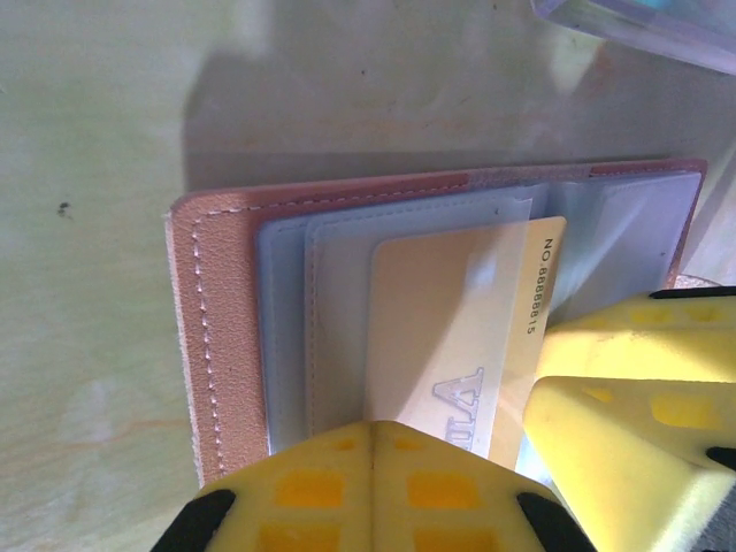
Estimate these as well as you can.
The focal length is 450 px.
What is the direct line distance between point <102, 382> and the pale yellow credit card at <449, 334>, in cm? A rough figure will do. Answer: 7 centimeters
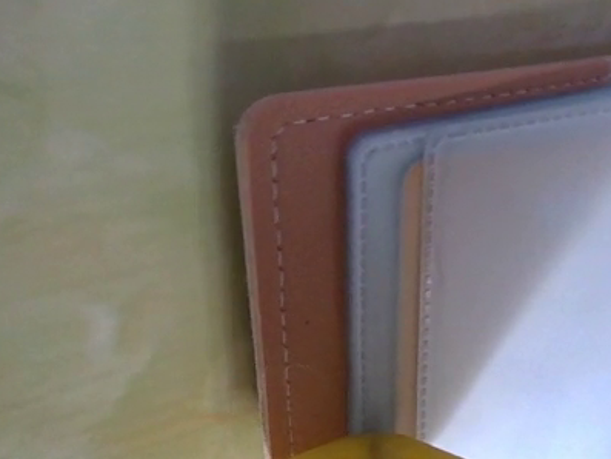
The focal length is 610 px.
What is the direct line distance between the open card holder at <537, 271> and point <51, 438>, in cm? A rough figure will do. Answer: 7 centimeters
